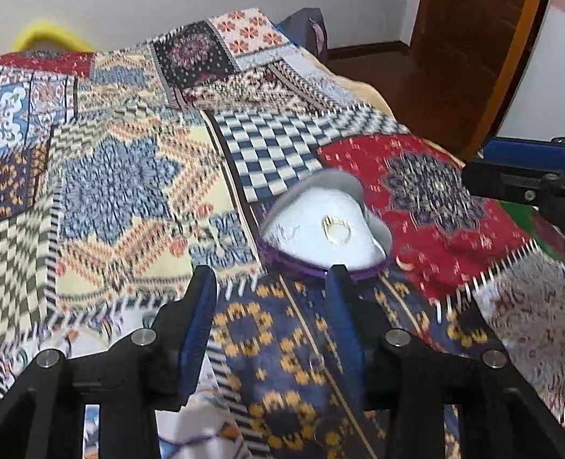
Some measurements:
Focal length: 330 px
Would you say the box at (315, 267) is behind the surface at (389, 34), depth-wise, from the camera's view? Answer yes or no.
No.
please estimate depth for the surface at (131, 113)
About 15.7 inches.
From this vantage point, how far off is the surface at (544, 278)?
About 8.8 inches.
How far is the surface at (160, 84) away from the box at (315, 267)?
About 19.5 inches.
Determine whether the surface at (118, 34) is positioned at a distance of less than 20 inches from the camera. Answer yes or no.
No.
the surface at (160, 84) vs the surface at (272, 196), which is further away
The surface at (160, 84).
